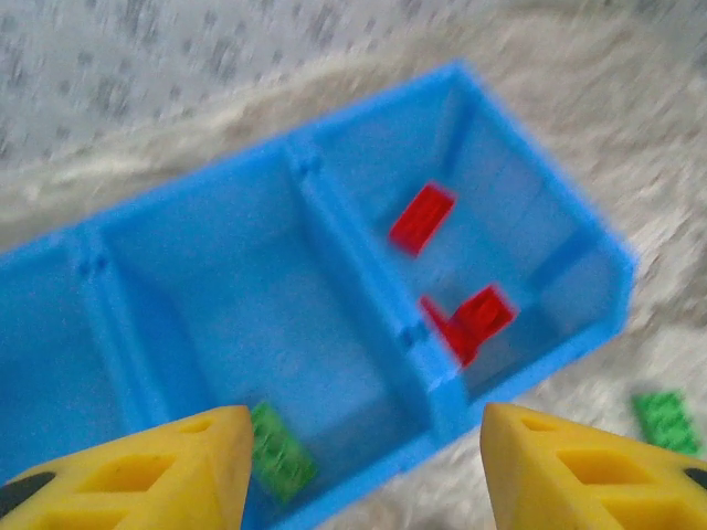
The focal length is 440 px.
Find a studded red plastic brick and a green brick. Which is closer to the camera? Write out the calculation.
Studded red plastic brick: pixel (428, 210), depth ≈ 39.1 cm
Green brick: pixel (283, 466), depth ≈ 30.7 cm
Comparison: 30.7 < 39.1
Answer: green brick
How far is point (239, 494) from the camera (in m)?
0.085
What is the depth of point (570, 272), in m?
0.325
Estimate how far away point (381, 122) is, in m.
0.342
